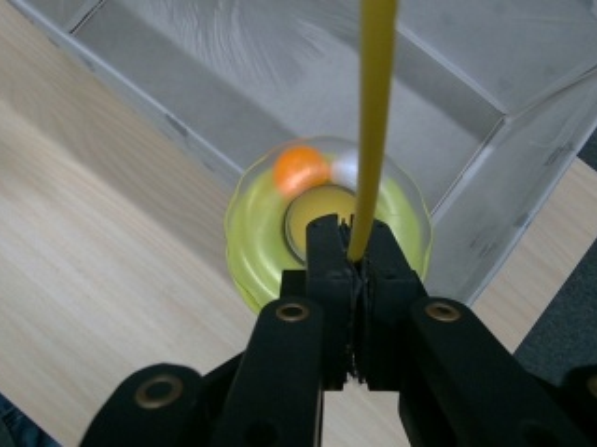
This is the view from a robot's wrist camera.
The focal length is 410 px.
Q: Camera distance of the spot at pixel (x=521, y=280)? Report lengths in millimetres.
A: Looks like 440 millimetres.
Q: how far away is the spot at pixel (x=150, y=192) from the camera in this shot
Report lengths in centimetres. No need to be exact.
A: Its depth is about 45 centimetres.
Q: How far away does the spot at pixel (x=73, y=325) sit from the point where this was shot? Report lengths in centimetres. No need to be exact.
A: It's roughly 44 centimetres from the lens.
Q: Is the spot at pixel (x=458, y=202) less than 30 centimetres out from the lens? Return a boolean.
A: false
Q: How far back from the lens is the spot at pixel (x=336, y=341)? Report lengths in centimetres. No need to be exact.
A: 8 centimetres.
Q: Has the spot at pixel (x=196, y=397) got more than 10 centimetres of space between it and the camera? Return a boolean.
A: false
